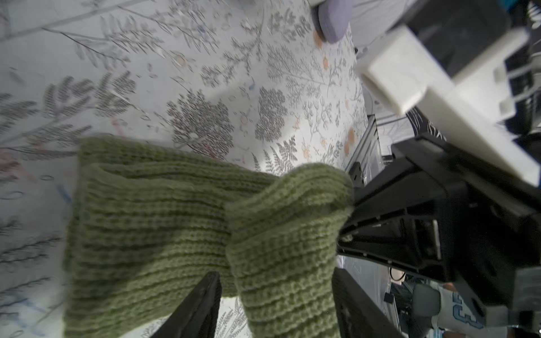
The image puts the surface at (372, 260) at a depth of 151 mm.
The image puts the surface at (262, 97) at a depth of 223 mm.
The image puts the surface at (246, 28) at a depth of 204 mm.
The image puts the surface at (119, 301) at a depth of 104 mm.
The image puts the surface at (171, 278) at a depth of 122 mm.
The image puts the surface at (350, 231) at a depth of 144 mm.
